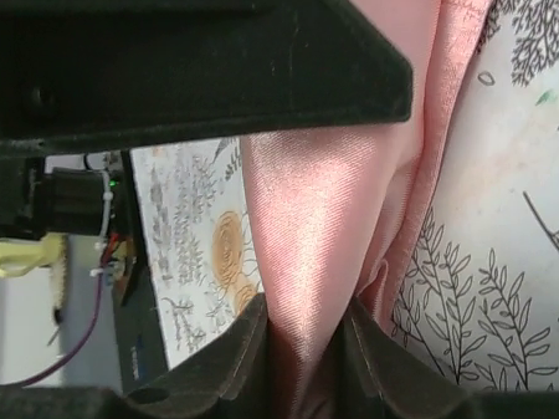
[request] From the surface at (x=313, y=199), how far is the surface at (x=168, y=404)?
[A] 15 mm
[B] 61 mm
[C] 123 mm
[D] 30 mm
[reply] [B]
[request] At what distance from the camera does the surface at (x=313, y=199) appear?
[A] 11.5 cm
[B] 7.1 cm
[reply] [A]
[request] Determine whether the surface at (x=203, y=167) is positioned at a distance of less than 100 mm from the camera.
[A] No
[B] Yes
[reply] [A]
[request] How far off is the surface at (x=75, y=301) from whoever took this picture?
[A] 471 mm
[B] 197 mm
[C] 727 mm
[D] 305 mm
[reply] [C]
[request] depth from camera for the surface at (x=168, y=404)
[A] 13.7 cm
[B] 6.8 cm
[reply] [B]
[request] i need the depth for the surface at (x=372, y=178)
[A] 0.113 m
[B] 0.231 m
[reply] [A]
